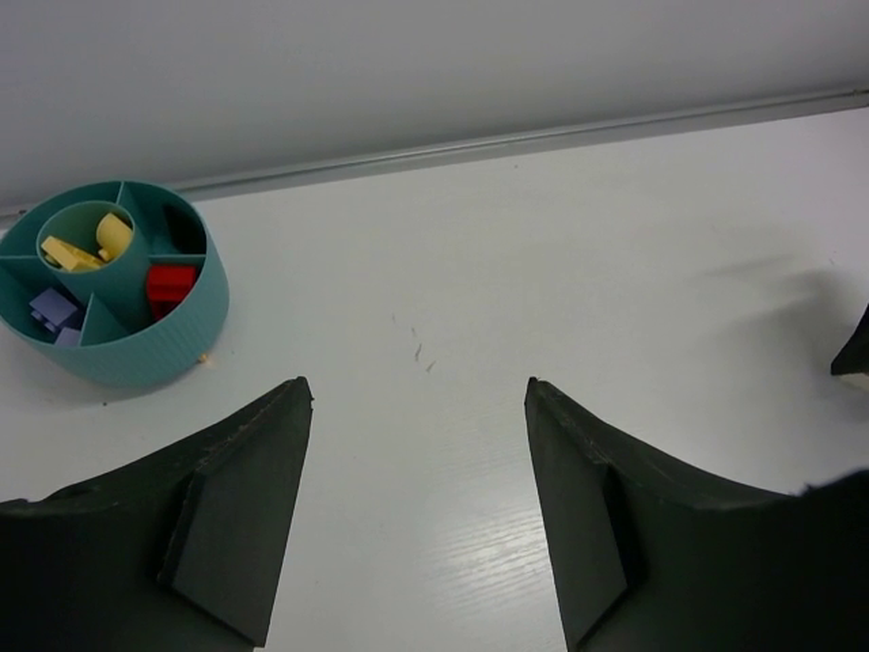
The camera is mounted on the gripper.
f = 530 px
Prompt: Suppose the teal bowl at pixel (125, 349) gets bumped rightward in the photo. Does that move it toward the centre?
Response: yes

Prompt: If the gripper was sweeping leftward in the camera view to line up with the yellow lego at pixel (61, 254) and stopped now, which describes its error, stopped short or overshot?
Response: stopped short

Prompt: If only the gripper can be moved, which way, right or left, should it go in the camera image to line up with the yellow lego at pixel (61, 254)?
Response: left

